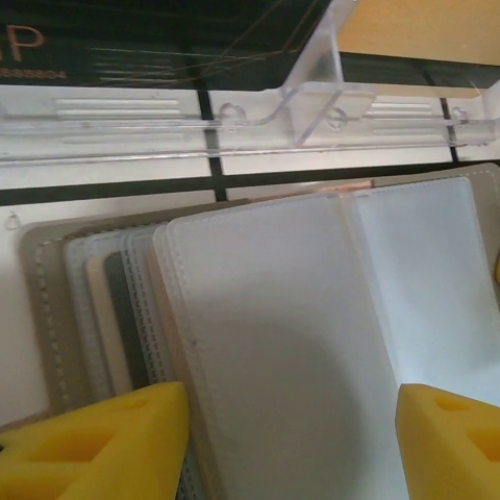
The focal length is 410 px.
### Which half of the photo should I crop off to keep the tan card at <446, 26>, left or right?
Left.

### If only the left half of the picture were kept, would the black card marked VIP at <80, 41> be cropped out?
No.

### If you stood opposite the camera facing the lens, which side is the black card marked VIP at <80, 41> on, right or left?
Right.

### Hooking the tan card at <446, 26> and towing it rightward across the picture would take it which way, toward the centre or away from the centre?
Away from the centre.

